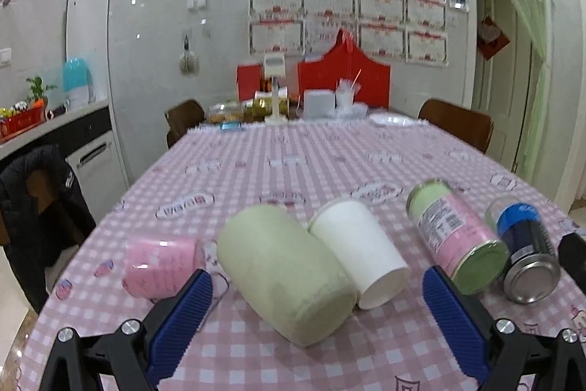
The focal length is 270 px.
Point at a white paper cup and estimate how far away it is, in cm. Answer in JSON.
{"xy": [360, 252], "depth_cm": 21.3}
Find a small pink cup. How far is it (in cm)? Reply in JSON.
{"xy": [159, 267], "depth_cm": 19.0}
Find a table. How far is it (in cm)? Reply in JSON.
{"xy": [314, 373], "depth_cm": 16.3}
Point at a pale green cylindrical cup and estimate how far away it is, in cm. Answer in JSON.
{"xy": [283, 274], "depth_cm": 16.8}
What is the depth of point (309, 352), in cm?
17.9
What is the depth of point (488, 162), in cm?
55.1
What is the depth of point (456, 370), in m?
0.152
